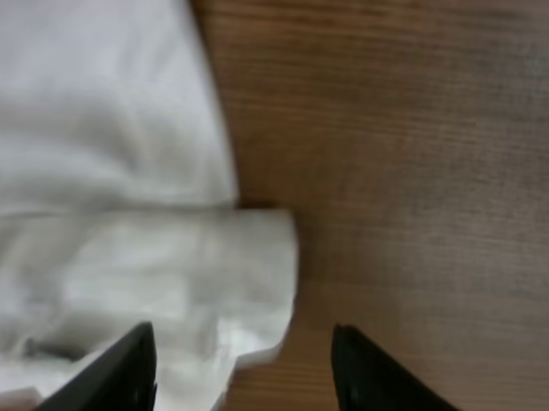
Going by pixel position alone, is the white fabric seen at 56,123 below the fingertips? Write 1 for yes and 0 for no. 0
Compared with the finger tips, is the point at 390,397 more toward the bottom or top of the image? bottom
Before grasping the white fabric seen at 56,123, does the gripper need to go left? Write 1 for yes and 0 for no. 1
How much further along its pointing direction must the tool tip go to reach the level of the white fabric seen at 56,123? approximately 0.039 m
